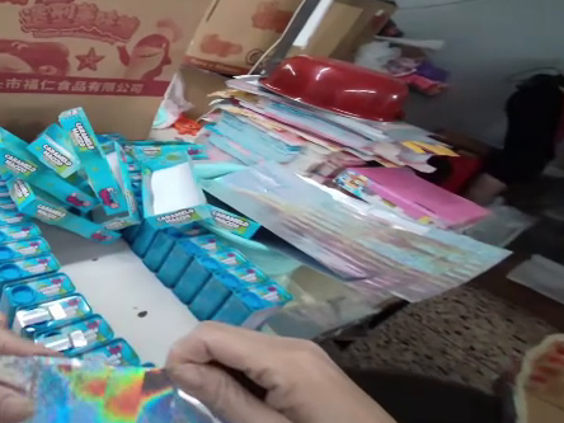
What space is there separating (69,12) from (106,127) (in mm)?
391

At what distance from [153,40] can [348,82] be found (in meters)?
0.396

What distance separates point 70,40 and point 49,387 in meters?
0.664

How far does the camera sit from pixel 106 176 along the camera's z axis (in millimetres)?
558

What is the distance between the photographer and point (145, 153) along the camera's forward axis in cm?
88.0

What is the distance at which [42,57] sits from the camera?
57.2 centimetres

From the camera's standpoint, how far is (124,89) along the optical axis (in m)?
0.782

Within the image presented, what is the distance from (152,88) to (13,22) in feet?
1.281

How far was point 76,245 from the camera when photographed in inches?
24.61

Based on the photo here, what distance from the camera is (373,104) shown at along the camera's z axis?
3.069 feet

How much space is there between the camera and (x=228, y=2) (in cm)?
100.2

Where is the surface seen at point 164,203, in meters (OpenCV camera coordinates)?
(-0.170, -0.004, 0.686)

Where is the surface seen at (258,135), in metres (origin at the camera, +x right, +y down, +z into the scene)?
(-0.030, -0.213, 0.971)

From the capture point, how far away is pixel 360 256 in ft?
2.509

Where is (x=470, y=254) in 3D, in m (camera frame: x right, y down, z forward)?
(0.235, 0.064, 0.817)

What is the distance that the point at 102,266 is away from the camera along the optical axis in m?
0.625
